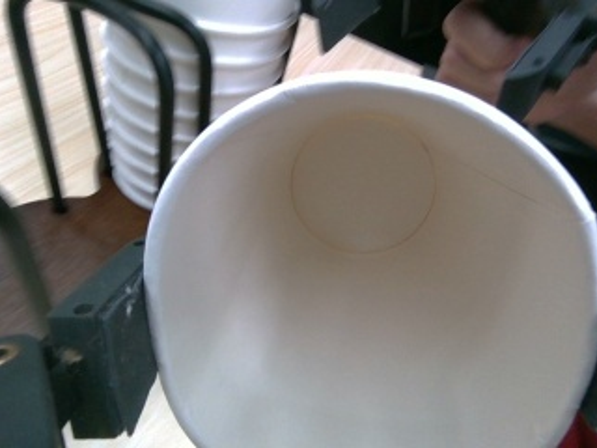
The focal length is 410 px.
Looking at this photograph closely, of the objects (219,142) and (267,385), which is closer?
(219,142)

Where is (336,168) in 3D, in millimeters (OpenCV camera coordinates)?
(13, -19, 138)

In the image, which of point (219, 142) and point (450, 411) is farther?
point (450, 411)

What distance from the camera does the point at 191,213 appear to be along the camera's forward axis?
0.079 metres

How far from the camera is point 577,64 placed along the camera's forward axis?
14.6 cm

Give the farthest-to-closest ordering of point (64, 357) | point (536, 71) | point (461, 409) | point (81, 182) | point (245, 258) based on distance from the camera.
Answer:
point (81, 182) > point (536, 71) > point (245, 258) > point (461, 409) > point (64, 357)

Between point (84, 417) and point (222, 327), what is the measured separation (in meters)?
0.034

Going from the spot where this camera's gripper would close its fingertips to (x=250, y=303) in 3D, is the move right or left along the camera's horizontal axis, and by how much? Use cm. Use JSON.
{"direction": "left", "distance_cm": 2.4}

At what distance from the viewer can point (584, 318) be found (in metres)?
0.067

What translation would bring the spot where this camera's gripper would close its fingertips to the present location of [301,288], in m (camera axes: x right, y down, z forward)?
(-0.010, 0.013, 0.014)

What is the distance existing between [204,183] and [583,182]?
15.97 inches

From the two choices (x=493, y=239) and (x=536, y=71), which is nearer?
(x=493, y=239)

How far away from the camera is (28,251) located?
0.340ft

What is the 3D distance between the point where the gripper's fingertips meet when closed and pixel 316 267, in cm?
2.7

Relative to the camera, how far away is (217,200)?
0.086 meters

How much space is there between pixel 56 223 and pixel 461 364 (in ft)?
0.681

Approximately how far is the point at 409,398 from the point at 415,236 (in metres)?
0.064

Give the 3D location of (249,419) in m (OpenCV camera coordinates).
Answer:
(-0.011, 0.043, 0.088)

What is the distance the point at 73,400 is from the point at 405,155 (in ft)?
0.355

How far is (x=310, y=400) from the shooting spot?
0.314 ft

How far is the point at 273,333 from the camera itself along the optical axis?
107 millimetres

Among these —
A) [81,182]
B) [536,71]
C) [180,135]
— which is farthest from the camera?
[81,182]

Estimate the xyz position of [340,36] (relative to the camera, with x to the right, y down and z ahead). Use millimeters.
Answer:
(20, -89, 191)

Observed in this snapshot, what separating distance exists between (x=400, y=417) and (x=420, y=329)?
24mm

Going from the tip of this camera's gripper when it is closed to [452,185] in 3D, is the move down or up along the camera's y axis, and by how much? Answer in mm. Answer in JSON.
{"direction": "up", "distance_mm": 18}

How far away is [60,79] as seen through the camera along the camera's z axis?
31.2 cm

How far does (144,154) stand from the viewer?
0.681 feet
